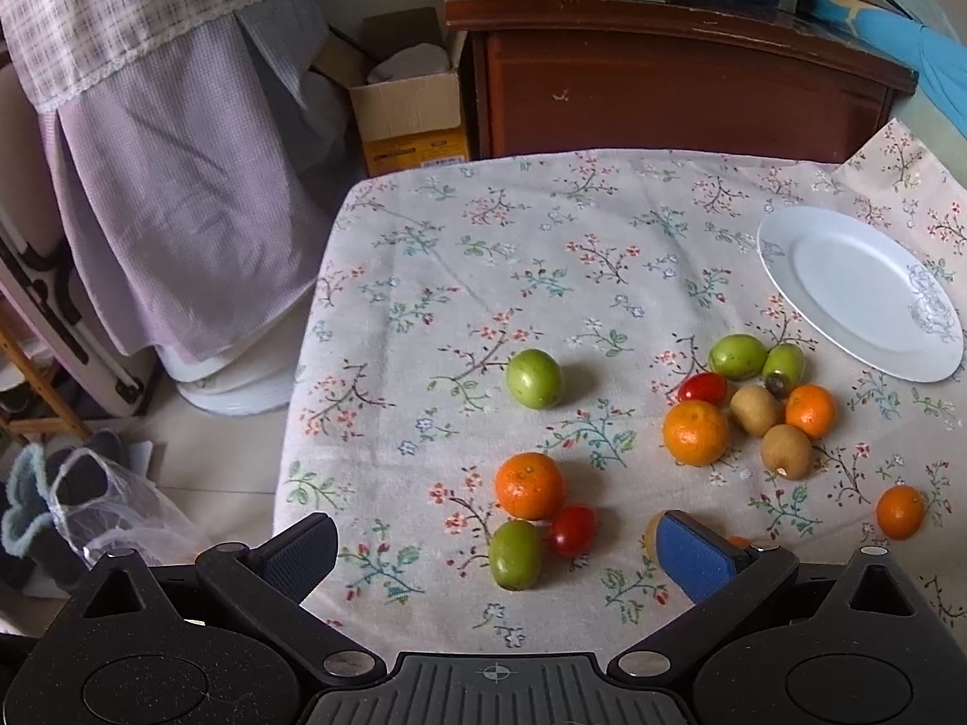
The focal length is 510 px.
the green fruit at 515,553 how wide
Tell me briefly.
That'd be about 2.3 cm.
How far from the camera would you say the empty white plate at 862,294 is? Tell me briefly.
Approximately 32.2 cm.
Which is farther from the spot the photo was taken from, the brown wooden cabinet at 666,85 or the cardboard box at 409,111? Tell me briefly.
the cardboard box
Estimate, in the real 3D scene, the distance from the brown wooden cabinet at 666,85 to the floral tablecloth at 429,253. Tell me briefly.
About 27.2 cm.
